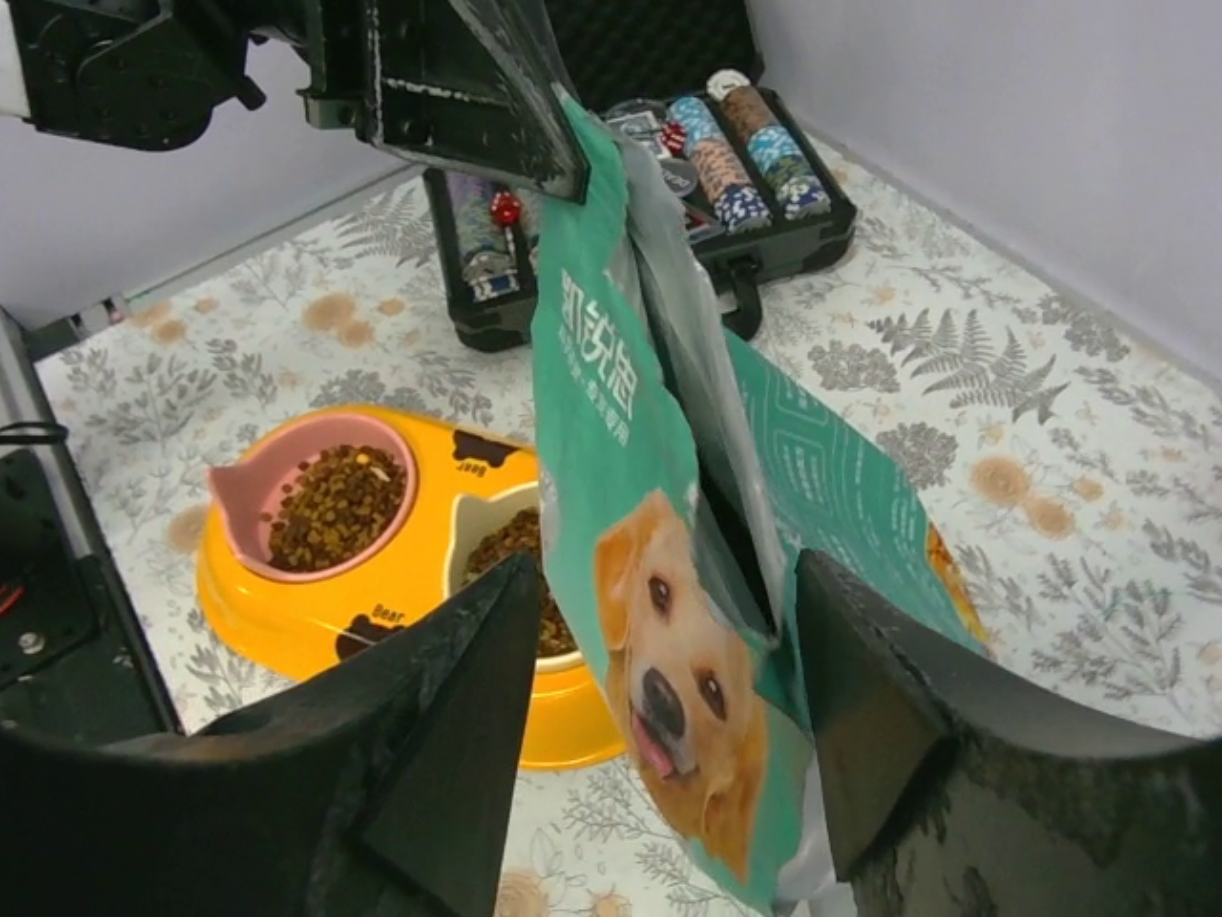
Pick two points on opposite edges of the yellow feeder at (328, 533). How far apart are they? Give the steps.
True size ~ 23.0 cm
Opposite edges: (199, 600), (508, 442)
Size in pixels = sqrt((508 - 199)**2 + (600 - 442)**2) = 347 px
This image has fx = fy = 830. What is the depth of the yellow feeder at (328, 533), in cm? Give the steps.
Depth = focal length * true size / size in pixels = 830 * 23.0 / 347 = 55.0 cm
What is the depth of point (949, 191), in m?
0.74
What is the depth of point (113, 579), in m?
0.58
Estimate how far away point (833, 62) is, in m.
0.77
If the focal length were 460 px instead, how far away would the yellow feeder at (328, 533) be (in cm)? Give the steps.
Depth = focal length * true size / size in pixels = 460 * 23.0 / 347 = 30.5 cm
